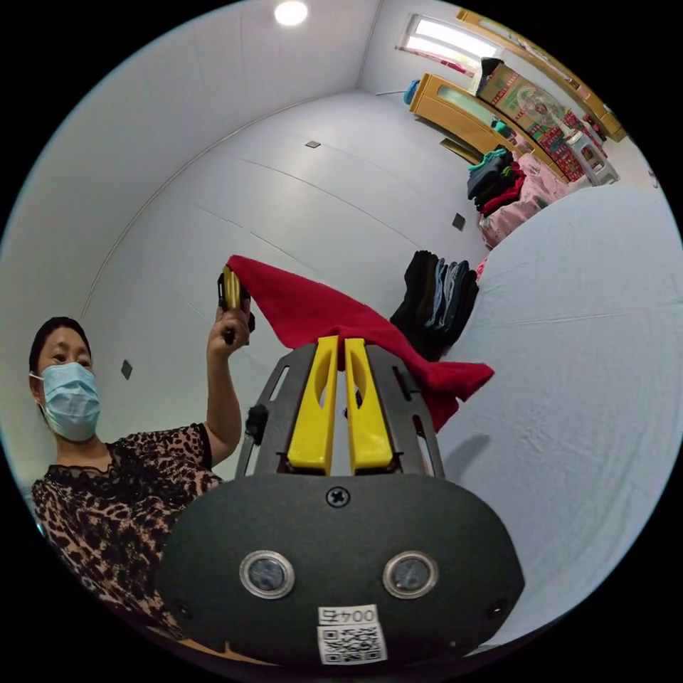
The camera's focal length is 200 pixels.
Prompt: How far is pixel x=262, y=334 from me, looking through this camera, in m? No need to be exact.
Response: 1.2

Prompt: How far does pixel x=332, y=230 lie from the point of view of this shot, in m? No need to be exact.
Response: 1.3

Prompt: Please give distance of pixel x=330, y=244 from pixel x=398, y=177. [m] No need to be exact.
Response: 0.9

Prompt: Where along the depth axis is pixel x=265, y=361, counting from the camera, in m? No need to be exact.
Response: 1.2

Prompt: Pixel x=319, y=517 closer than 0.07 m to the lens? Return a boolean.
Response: True

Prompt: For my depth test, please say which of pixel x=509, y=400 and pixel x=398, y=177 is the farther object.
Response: pixel x=398, y=177

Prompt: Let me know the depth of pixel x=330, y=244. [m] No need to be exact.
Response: 1.3

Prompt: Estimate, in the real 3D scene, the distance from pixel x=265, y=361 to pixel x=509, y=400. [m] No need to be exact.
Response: 1.2

